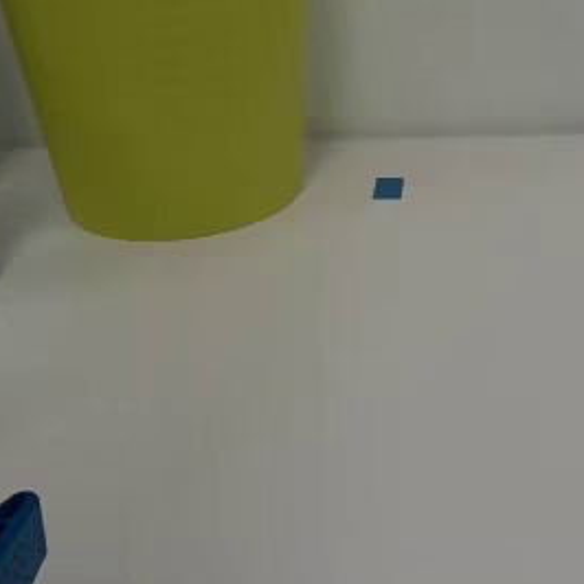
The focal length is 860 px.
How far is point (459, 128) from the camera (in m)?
0.660
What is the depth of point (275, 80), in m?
0.503
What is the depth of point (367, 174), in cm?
59.5
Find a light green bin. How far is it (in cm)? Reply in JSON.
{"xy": [143, 14], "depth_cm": 44.3}
